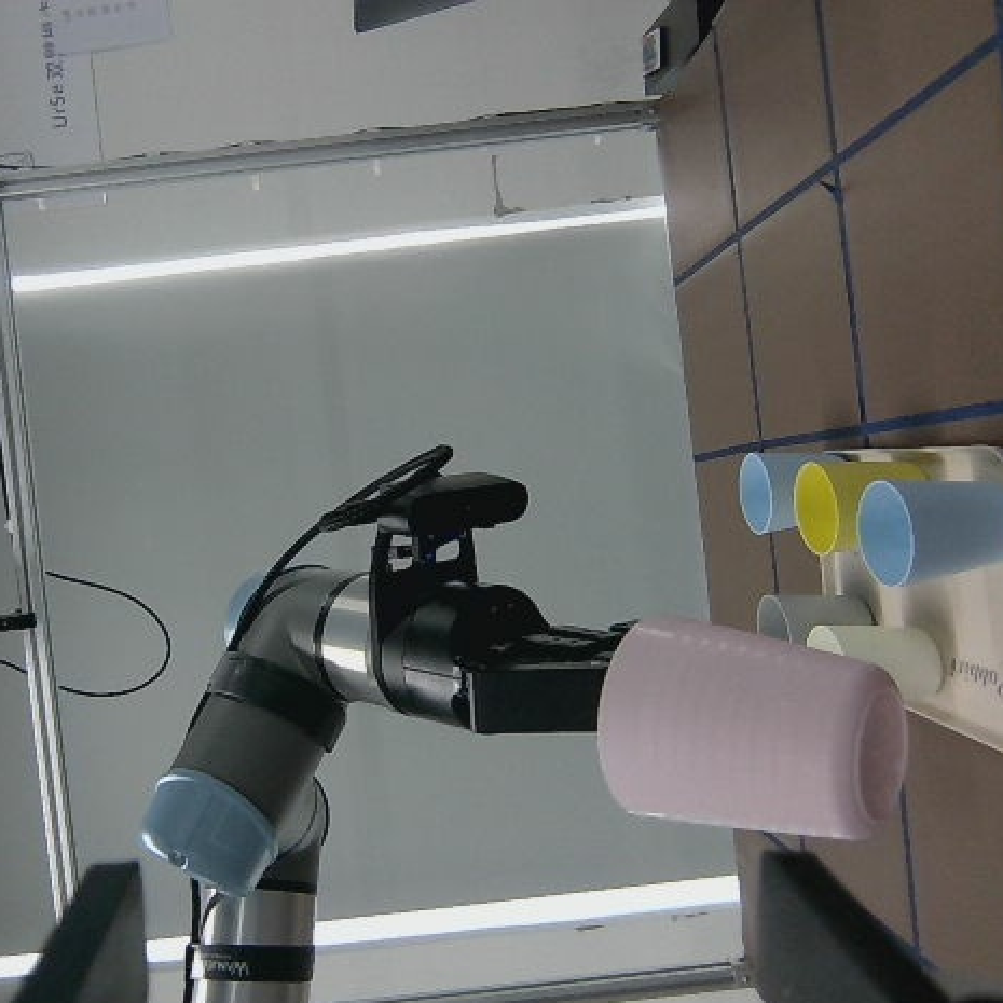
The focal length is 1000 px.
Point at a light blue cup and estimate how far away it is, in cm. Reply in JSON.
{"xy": [924, 529], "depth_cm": 67.3}
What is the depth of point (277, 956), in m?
0.62
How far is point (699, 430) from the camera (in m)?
1.34
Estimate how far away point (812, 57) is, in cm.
90.6
